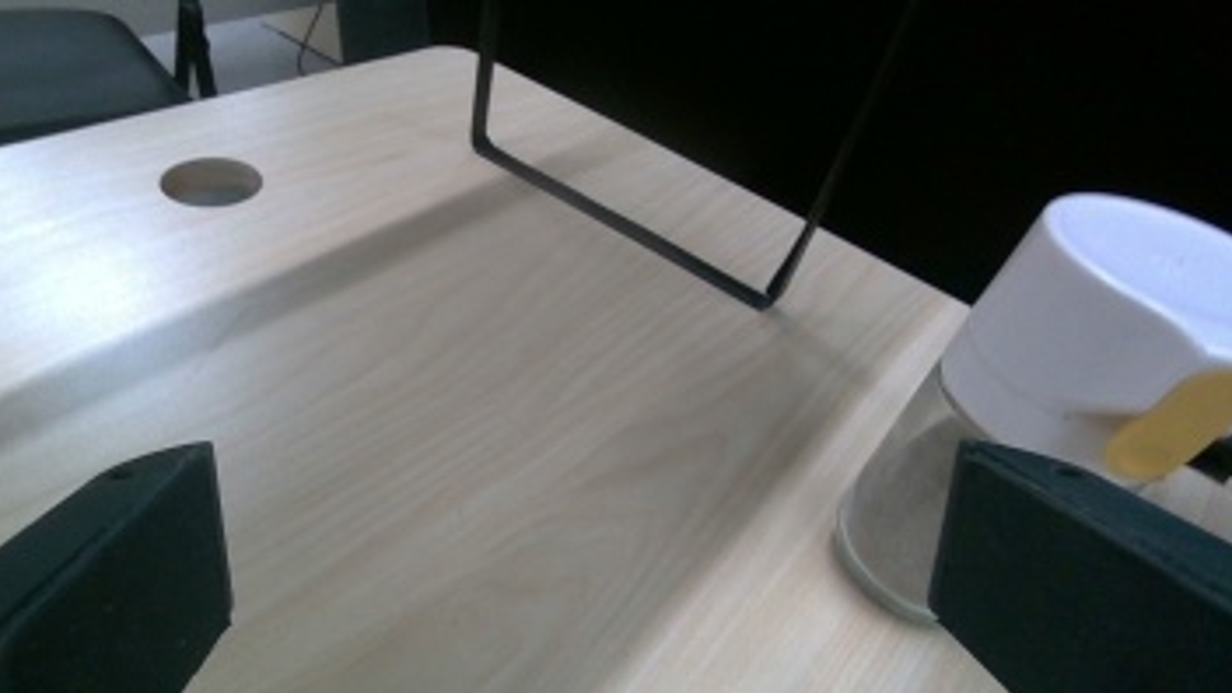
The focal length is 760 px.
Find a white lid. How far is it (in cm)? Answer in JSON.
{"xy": [1107, 309], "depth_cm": 15.2}
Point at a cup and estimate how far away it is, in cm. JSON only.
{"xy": [1090, 376], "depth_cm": 15.9}
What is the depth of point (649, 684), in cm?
20.5
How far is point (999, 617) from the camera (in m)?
0.09
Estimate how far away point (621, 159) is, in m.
0.41
